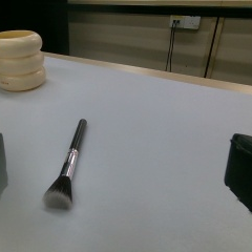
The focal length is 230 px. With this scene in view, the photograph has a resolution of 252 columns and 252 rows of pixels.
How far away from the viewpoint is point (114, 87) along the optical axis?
0.445 metres

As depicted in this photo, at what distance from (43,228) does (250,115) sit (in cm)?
32.4

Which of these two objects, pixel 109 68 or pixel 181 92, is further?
pixel 109 68

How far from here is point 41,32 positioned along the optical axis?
1.291 m

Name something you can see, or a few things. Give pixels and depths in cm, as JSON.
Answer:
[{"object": "brush", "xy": [69, 159], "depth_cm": 24.8}]

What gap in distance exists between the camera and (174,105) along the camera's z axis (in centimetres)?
38.6

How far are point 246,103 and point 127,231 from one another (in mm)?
311

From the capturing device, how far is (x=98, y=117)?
0.347 meters

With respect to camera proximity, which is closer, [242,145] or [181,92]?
[242,145]

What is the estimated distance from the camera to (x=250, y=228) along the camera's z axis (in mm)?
201

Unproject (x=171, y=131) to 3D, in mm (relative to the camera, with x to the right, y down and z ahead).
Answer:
(60, 8, 319)

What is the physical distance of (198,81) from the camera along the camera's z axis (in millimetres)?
535

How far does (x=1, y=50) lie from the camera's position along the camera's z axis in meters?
0.367

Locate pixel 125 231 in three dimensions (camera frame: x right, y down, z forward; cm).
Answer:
(-0.1, 8.7, 19.0)

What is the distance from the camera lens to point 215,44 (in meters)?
1.422

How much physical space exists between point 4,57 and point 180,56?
1311mm

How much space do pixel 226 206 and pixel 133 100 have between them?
0.229 m

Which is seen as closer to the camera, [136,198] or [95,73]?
[136,198]
